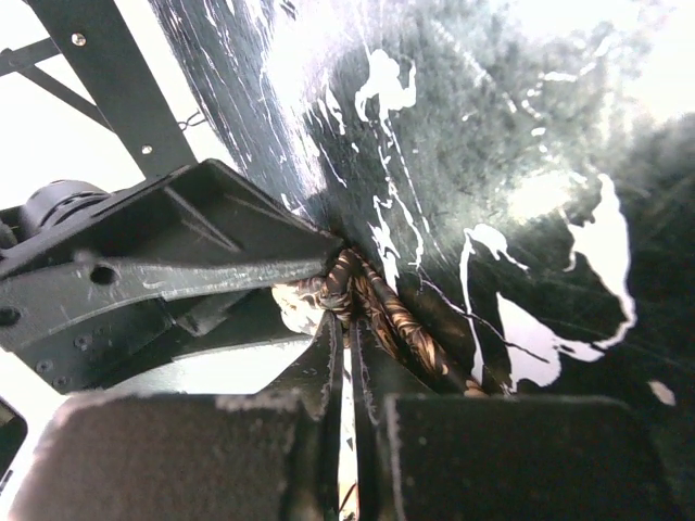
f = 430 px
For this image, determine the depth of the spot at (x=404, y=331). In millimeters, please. Looks like 117 millimeters.
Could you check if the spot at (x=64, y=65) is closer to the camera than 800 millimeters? Yes
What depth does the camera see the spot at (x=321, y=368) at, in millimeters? The depth is 95 millimeters.
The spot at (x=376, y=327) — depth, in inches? Close to 5.1 inches.
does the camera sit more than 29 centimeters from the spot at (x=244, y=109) No
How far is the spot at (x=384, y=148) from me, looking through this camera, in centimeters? Estimated at 8.0 centimeters.
